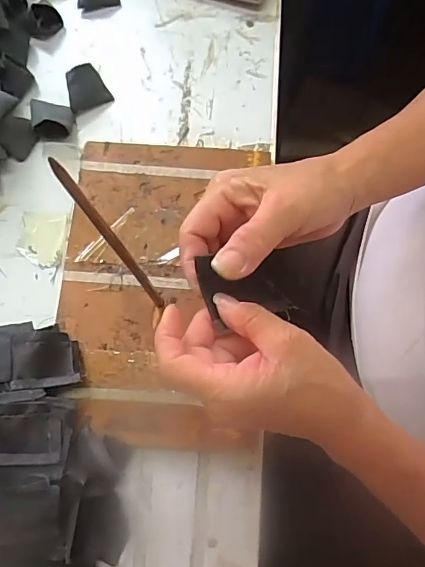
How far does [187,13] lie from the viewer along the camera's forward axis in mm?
503

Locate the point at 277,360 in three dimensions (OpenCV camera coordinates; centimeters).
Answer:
(3.5, 4.1, 24.5)

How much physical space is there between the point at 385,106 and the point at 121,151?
2.818 ft

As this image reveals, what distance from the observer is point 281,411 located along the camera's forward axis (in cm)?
23.8

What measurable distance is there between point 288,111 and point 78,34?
0.669m

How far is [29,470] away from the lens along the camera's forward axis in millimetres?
325

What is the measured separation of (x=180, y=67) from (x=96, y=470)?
39.4 cm

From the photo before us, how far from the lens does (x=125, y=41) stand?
0.503 meters

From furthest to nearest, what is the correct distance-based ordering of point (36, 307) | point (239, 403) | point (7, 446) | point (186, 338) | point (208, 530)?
point (36, 307)
point (208, 530)
point (7, 446)
point (186, 338)
point (239, 403)

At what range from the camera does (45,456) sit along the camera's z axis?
33.4cm

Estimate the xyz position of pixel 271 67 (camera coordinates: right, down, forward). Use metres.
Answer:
(0.059, -0.218, 0.480)

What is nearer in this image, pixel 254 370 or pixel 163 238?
pixel 254 370

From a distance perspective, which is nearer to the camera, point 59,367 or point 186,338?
point 186,338

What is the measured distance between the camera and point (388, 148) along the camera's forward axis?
0.296 metres

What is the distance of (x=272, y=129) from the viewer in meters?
0.460

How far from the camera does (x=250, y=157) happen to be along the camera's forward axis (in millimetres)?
439

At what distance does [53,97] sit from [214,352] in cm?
34.6

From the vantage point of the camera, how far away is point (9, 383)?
353 mm

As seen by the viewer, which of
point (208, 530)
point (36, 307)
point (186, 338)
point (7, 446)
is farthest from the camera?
point (36, 307)

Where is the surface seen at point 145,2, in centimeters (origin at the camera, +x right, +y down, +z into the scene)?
(-7.2, -30.0, 51.1)

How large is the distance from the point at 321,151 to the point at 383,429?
3.201ft

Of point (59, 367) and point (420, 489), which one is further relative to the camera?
point (59, 367)

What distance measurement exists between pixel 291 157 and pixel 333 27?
10.76 inches
